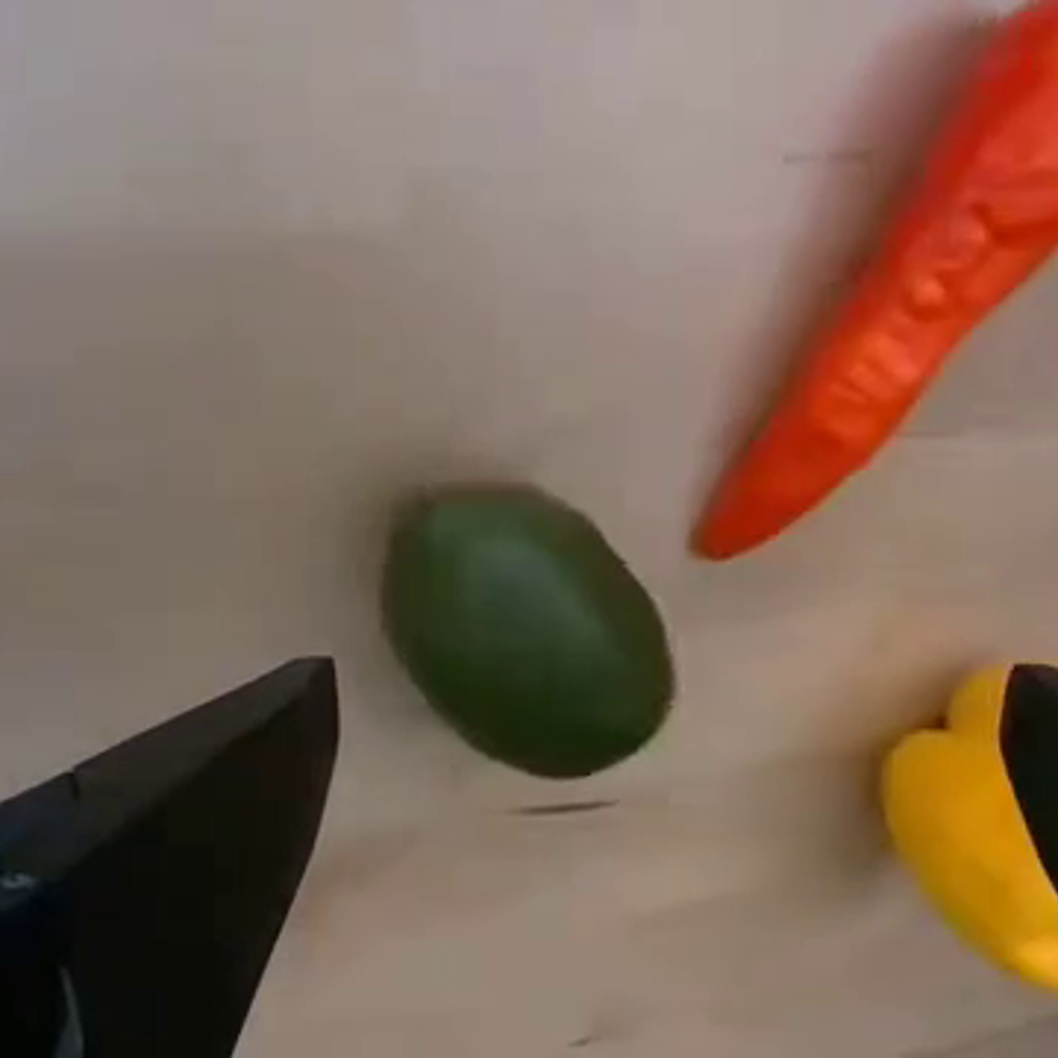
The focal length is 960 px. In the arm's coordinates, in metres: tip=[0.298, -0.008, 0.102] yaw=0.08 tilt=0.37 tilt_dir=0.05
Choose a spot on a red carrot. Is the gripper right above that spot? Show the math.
Red carrot: pixel (941, 280)
Where the gripper would land: (410, 452)
Gap right in the image ≈ 0.112 m
Gap up in the image ≈ 0.036 m
Image right, in the arm's axes = (cos(yaw), sin(yaw)) = (cos(0.08), sin(0.08)) = (0.997, 0.080)
Image up, in the arm's axes = (-sin(yaw), cos(yaw)) = (-0.080, 0.997)
Move = gap right * image right + gap up * image up = 0.112 * (0.997, 0.080) + 0.036 * (-0.080, 0.997) = (0.109, 0.045) m
Target = tip + move = (0.298, -0.008) + (0.109, 0.045) = (0.407, 0.037) m
Length of the move = sqrt(0.109^2 + 0.045^2) = 0.118 m
Lined up (within 0.02 m)? 0.118 >= 0.02, so no
